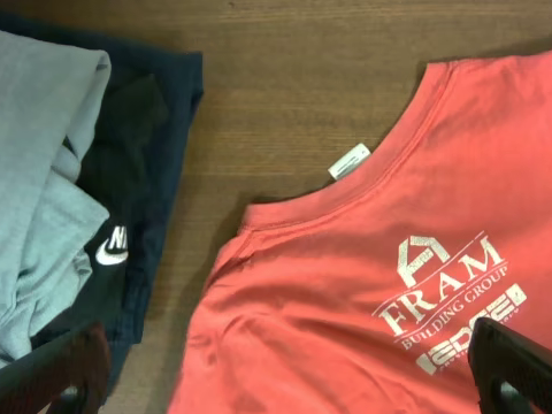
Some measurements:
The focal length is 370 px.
- distance camera point 349,105
No need to be exact.
- 28cm.
- how far away is point 20,269 from point 365,339
No need to be exact.
- 23cm.
- Depth-wise, point 423,380 or point 20,269: which comes first?
- Point 20,269.
- Find the distance between point 288,67 and the camera. No need to be exact.
- 28cm.
- Determine the distance from point 308,352 to point 288,67. No need to be exact.
- 21cm.
- What's the depth to point 365,339? No need to be exact.
- 27cm.
